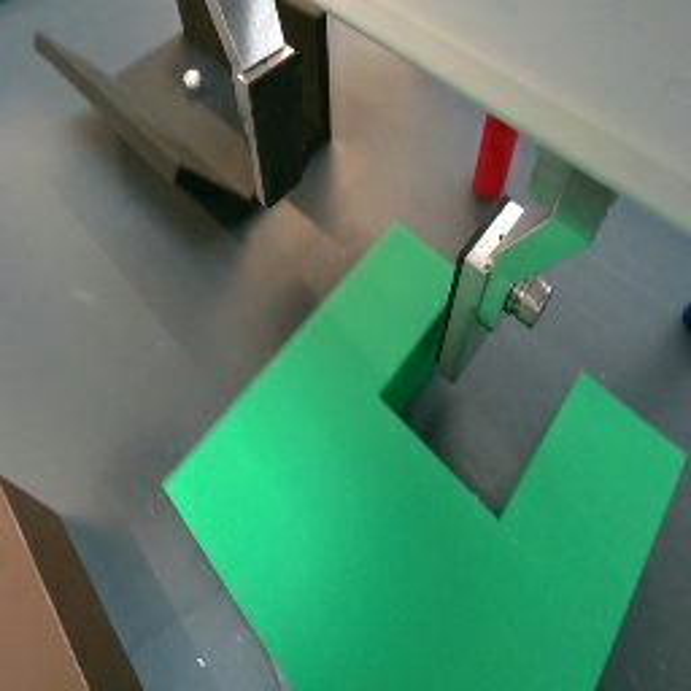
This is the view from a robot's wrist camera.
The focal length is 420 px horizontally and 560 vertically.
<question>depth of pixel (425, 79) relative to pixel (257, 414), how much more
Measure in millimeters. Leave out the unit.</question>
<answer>117</answer>
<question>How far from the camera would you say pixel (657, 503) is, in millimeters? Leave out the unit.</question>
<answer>107</answer>
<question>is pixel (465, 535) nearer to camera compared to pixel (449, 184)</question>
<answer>yes</answer>
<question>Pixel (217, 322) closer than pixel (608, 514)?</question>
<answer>no</answer>
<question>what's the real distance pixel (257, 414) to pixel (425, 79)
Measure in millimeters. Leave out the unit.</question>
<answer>189</answer>
